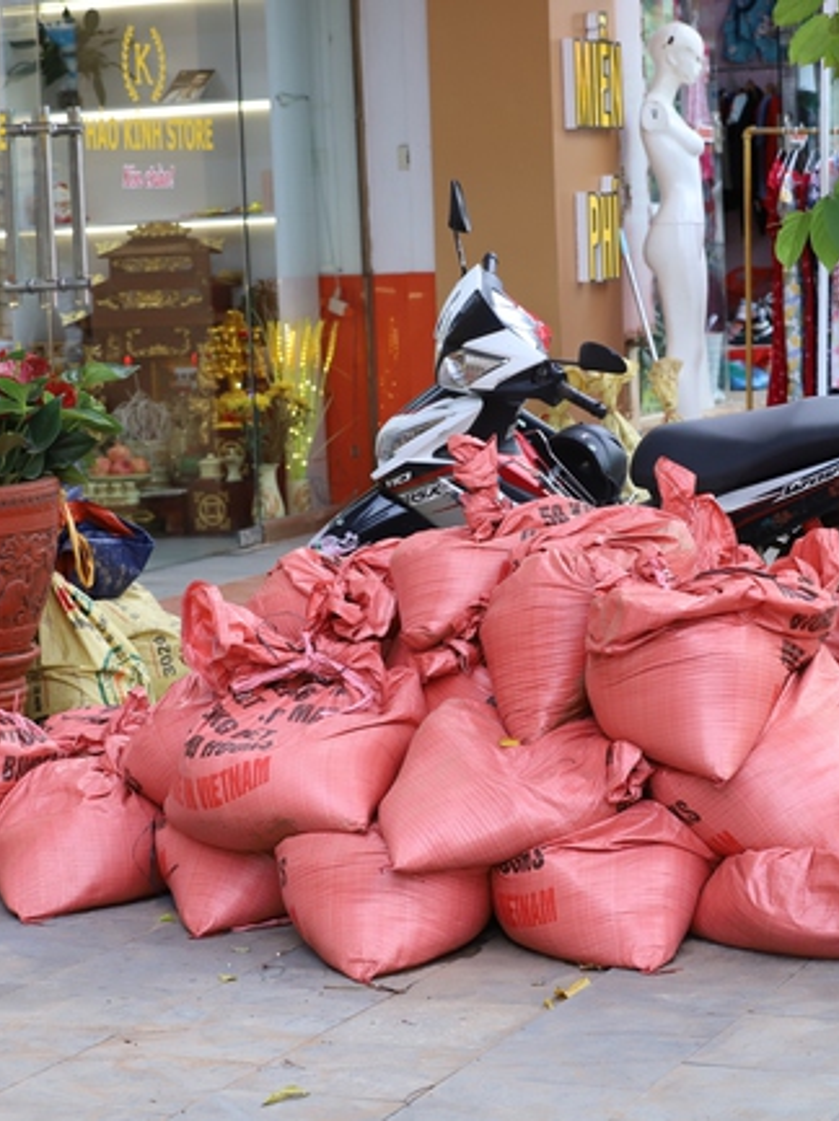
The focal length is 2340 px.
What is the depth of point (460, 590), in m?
5.305
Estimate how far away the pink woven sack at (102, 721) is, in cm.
575.8
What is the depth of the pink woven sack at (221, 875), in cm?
512.1
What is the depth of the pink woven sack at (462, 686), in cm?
523.0
